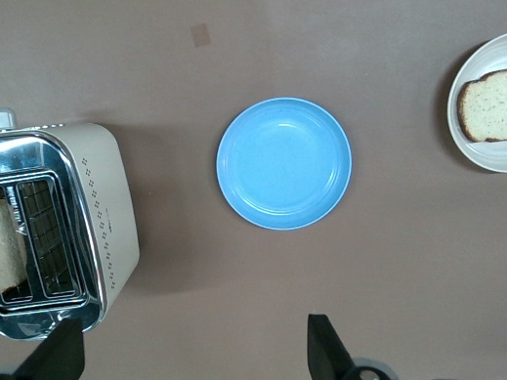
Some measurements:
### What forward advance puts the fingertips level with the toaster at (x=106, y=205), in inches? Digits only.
12.6

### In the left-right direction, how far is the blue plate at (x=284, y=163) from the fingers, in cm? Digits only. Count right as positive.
10.5

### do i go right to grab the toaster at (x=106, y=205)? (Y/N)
N

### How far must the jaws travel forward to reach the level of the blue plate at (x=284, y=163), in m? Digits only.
0.419

